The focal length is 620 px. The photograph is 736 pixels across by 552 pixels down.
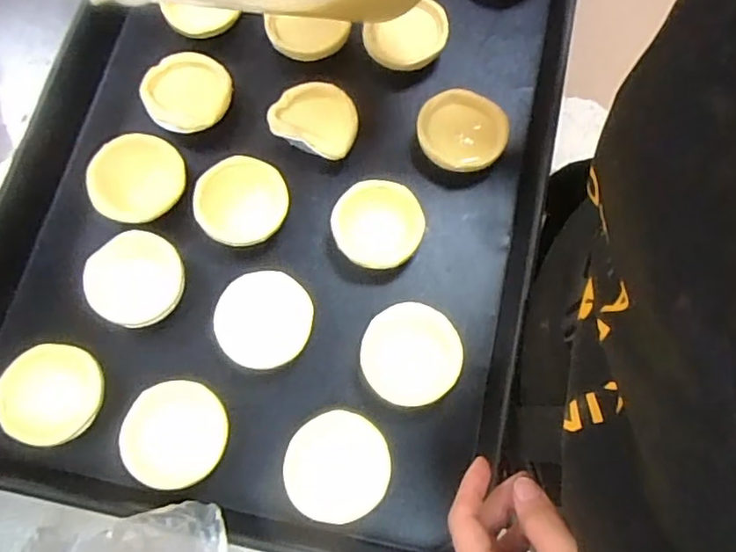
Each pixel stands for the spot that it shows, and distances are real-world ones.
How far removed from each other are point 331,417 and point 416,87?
28.9cm

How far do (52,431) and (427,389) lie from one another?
0.26 m

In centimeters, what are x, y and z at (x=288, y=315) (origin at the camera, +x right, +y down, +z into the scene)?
(-5.9, 2.9, 46.1)

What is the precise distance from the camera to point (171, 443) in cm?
43.0

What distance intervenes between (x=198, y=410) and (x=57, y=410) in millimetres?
102

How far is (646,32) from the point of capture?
1.70 meters

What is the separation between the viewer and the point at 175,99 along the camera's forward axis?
1.686ft

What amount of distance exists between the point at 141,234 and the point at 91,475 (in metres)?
0.18

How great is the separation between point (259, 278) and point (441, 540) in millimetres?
229

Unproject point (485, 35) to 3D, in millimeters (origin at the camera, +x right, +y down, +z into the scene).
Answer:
(105, -215, 547)

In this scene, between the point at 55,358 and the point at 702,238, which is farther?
the point at 55,358

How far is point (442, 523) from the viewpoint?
0.44 m

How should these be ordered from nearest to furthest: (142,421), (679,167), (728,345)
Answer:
1. (728,345)
2. (679,167)
3. (142,421)

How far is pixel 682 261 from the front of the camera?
0.17 metres

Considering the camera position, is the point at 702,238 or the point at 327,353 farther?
the point at 327,353

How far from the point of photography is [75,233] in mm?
505

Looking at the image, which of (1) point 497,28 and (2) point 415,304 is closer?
(2) point 415,304

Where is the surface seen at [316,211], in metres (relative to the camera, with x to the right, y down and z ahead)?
(-0.042, -0.053, 0.507)

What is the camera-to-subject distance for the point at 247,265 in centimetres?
49.3

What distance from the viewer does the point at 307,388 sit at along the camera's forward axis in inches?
18.50

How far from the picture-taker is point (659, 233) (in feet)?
0.60

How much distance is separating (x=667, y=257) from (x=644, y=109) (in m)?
0.06

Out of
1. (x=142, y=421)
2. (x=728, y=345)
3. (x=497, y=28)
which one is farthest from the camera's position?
(x=497, y=28)
